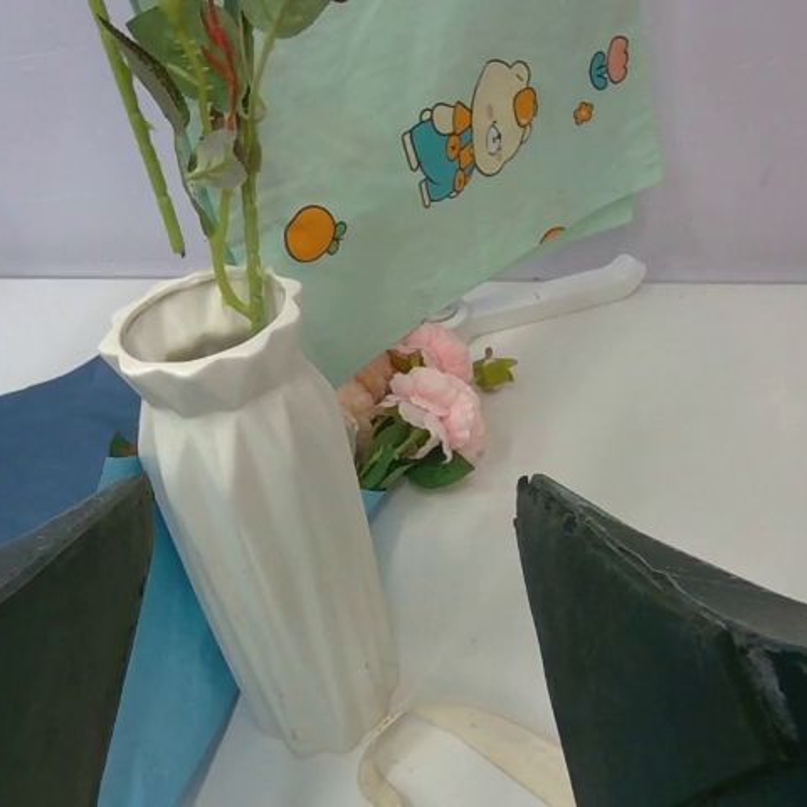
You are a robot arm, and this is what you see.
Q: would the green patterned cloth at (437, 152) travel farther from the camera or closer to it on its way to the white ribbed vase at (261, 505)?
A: closer
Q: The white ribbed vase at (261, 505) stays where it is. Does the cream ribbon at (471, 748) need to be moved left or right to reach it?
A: left
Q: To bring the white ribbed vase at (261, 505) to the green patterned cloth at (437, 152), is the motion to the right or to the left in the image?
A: right
